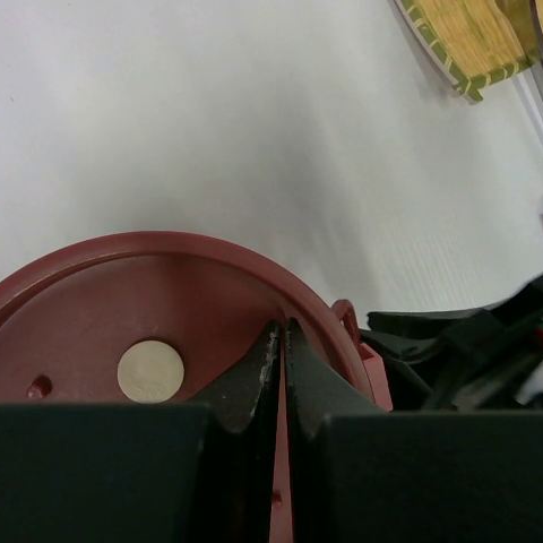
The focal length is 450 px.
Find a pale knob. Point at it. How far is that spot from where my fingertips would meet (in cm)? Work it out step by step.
Where the fingertips would meet: at (277, 328), depth ≈ 14.9 cm
Pale knob: at (149, 369), depth ≈ 14.4 cm
Ahead = object depth − fingertip depth = 14.4 − 14.9 = -0.5 cm
Right of the fingertips ≈ -4.1 cm
Down from the fingertips ≈ 1.3 cm
Total distance = √(ahead² + right² + down²) = √((-0.5)² + (-4.1)² + 1.3²) = 4.3 cm
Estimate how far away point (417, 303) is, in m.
0.329
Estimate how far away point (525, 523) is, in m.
0.029
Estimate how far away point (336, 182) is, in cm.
31.1
